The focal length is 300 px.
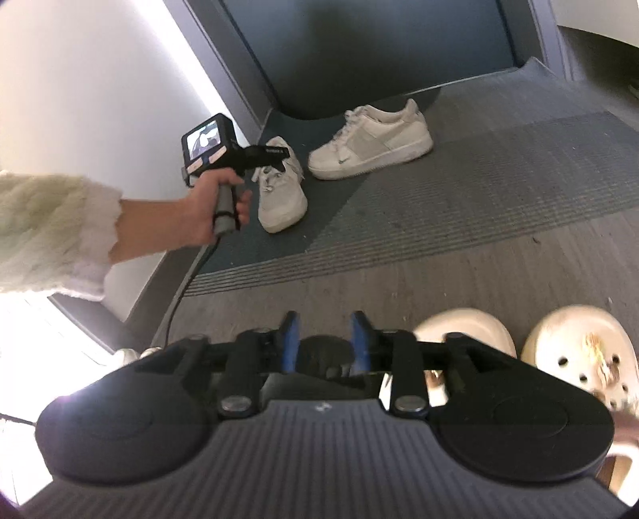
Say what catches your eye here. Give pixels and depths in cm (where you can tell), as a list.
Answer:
- dark mat (279,247): 53.5 cm
- cable (181,295)

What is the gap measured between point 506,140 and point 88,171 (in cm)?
82.9

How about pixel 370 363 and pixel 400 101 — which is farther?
pixel 400 101

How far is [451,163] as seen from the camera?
0.485 metres

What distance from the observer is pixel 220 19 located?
72.9 cm

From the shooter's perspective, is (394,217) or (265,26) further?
(265,26)

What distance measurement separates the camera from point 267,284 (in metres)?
0.474

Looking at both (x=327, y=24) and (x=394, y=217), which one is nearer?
(x=394, y=217)

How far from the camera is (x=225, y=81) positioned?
76.8 centimetres

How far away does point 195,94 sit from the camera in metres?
0.786

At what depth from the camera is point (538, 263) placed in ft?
0.899

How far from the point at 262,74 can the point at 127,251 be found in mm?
885

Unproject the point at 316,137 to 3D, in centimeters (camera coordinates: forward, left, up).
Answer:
(88.6, 3.0, 36.4)

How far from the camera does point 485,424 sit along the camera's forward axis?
0.148ft

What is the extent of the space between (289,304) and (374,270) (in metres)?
0.128

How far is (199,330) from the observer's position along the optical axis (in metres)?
0.466

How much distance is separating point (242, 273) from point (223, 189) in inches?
7.15

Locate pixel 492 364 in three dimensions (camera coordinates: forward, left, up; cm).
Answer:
(7.0, -4.6, -3.1)
